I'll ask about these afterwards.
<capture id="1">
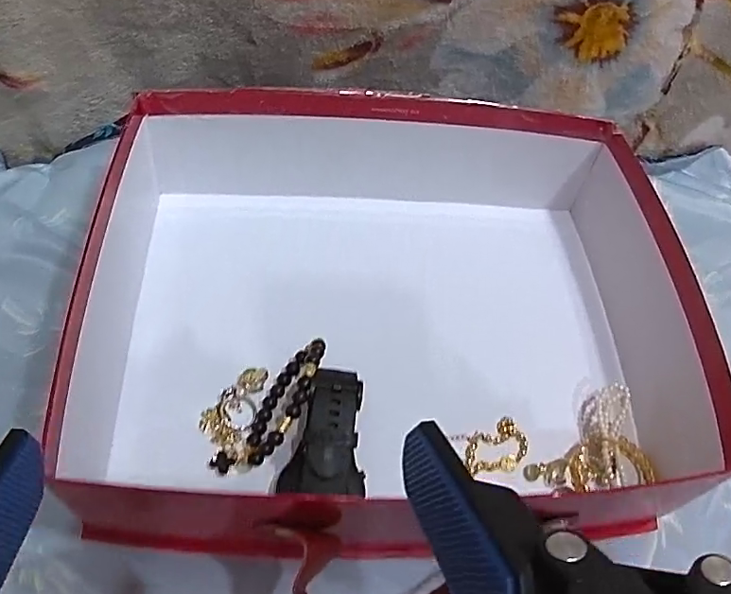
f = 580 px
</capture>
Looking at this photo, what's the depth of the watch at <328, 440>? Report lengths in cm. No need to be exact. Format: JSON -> {"estimate_cm": 27}
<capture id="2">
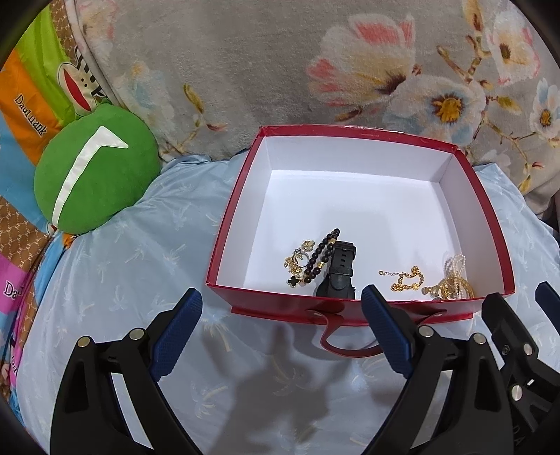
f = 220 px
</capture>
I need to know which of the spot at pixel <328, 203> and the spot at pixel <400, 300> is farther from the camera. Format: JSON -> {"estimate": "spot at pixel <328, 203>"}
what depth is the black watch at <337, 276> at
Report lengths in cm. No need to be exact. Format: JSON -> {"estimate_cm": 22}
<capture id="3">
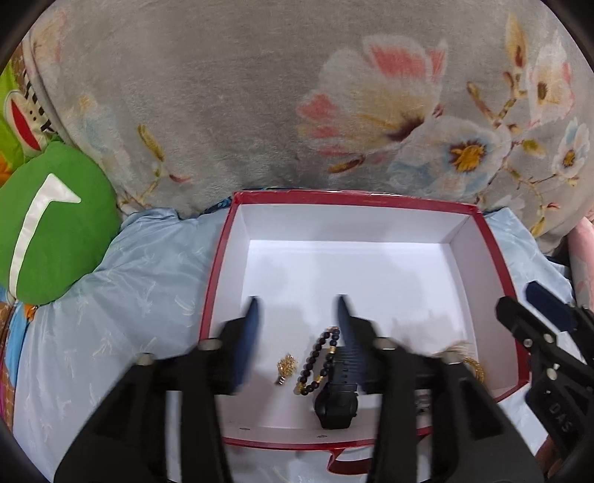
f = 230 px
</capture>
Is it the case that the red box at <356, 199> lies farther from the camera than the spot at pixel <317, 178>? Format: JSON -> {"estimate": false}
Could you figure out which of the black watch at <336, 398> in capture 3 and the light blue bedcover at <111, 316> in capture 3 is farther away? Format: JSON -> {"estimate": "light blue bedcover"}
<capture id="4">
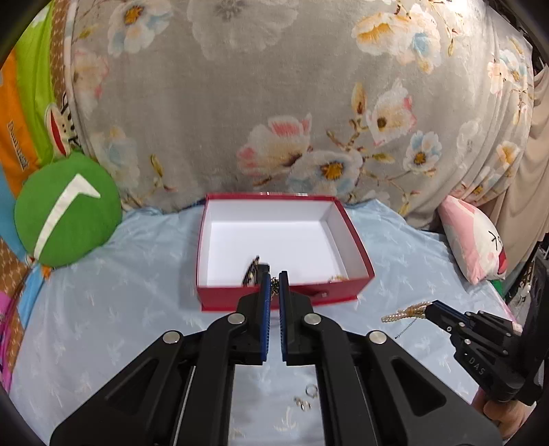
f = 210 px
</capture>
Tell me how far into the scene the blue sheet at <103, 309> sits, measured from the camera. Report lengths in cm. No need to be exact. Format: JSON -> {"estimate_cm": 30}
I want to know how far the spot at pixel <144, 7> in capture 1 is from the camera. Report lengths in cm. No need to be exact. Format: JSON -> {"estimate_cm": 35}
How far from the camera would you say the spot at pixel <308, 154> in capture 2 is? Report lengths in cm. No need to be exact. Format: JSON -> {"estimate_cm": 33}
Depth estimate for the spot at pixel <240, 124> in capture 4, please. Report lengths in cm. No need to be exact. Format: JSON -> {"estimate_cm": 44}
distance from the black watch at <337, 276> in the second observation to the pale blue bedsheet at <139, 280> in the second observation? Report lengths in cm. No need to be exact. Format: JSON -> {"estimate_cm": 28}
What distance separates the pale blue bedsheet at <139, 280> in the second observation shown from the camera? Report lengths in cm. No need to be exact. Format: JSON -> {"estimate_cm": 27}
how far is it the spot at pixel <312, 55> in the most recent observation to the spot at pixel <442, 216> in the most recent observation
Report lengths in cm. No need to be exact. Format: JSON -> {"estimate_cm": 71}
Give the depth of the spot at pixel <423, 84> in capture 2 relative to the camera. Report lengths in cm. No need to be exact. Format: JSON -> {"estimate_cm": 24}
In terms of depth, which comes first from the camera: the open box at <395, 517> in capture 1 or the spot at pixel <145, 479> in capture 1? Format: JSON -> {"estimate": "open box at <395, 517> in capture 1"}
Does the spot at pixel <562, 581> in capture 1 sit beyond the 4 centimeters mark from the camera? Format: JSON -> {"estimate": true}
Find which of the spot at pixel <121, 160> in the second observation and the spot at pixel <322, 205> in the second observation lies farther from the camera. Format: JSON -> {"estimate": "spot at pixel <121, 160> in the second observation"}
